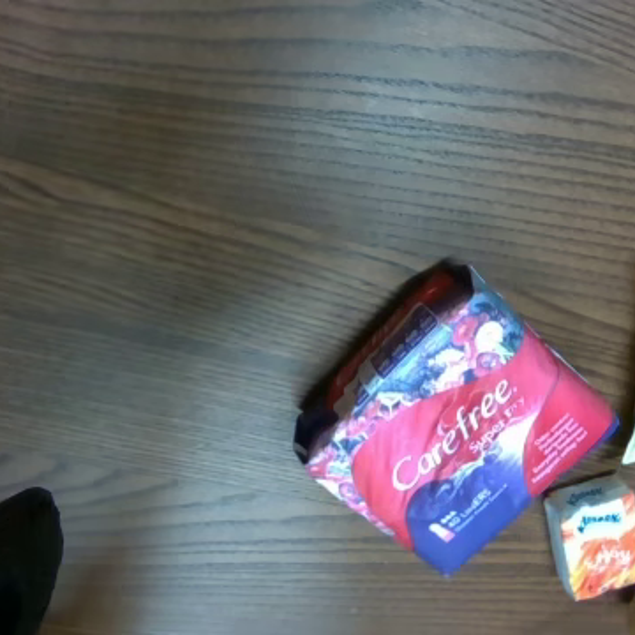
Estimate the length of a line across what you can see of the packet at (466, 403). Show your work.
True span ≈ 12.7 cm
Edges: (358, 512), (535, 335)
Apparent span = sqrt((535 - 358)^2 + (512 - 335)^2) = 250 px
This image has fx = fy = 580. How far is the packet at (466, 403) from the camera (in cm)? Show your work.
Distance from the camera = focal length * true span / apparent span = 580 * 12.7 / 250 = 29.5 cm
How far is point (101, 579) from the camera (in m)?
0.359
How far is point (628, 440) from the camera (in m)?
0.366
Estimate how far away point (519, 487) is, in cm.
30.0
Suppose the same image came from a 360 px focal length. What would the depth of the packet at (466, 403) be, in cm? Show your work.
Distance from the camera = focal length * true span / apparent span = 360 * 12.7 / 250 = 18.3 cm
